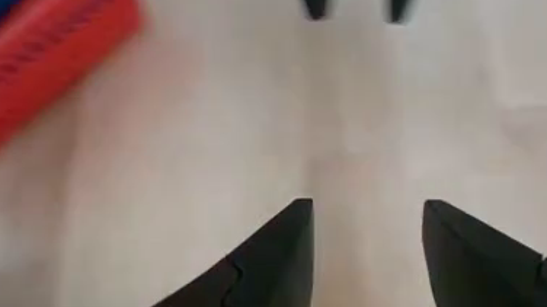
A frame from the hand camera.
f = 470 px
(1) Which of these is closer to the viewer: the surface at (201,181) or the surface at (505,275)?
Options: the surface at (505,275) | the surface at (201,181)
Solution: the surface at (505,275)
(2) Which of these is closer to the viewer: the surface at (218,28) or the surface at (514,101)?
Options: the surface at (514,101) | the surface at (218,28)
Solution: the surface at (514,101)
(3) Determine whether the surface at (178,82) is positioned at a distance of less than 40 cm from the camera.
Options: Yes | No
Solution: Yes
